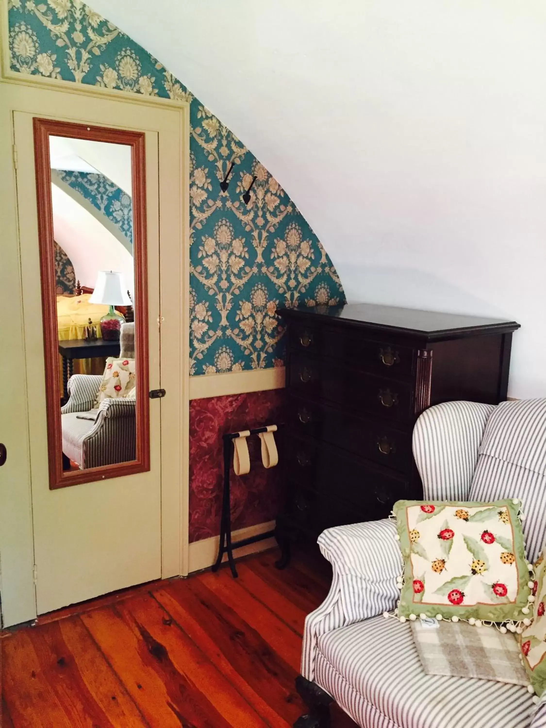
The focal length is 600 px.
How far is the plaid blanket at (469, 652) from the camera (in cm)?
171.8
